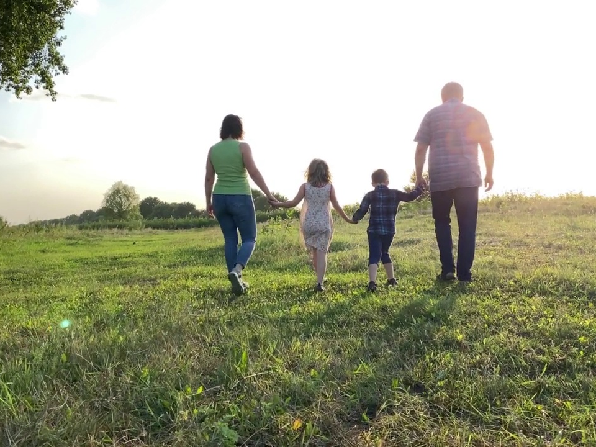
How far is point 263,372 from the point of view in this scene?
2.58m

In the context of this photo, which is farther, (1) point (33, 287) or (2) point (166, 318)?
(1) point (33, 287)

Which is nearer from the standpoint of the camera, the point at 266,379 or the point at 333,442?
the point at 333,442

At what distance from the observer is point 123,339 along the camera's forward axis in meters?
3.15

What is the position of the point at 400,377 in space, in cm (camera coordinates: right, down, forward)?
(60, 90, 255)

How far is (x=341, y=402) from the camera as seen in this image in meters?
2.31

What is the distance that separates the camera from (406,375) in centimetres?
258

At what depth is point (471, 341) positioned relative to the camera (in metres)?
3.09

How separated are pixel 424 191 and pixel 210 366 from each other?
4076 mm

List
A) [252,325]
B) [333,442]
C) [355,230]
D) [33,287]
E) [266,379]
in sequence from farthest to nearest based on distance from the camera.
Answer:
1. [355,230]
2. [33,287]
3. [252,325]
4. [266,379]
5. [333,442]

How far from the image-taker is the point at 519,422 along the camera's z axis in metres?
2.09

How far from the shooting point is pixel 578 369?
2630mm

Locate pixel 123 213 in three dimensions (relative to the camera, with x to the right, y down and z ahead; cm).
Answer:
(-2099, -116, 5328)

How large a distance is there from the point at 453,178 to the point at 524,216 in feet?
37.4

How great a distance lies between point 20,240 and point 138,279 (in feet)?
46.1

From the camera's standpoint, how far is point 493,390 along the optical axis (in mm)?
2370

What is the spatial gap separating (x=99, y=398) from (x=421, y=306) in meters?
2.71

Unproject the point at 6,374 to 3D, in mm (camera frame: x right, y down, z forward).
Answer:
(-1710, 884, 2611)

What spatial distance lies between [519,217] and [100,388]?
49.5ft

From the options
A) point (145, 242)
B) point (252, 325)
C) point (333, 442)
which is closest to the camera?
point (333, 442)

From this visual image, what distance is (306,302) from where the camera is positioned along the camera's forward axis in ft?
15.1

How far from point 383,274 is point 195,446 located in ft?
15.4

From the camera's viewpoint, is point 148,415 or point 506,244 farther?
point 506,244
